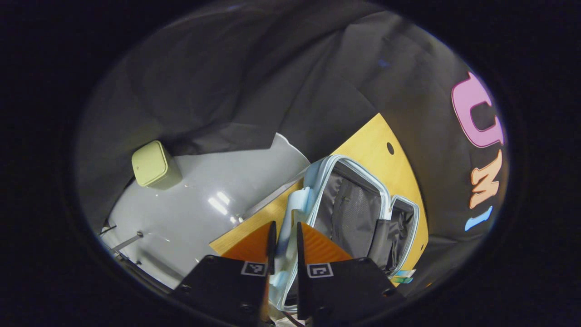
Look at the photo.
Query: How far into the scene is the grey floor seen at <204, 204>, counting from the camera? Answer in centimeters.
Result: 72.0 cm
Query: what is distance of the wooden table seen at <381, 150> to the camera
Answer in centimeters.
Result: 44.9 cm
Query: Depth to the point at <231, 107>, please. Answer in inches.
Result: 23.4 in
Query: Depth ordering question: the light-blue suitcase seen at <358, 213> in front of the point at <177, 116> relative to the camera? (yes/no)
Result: yes
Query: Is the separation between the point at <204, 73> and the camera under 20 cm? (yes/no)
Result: no
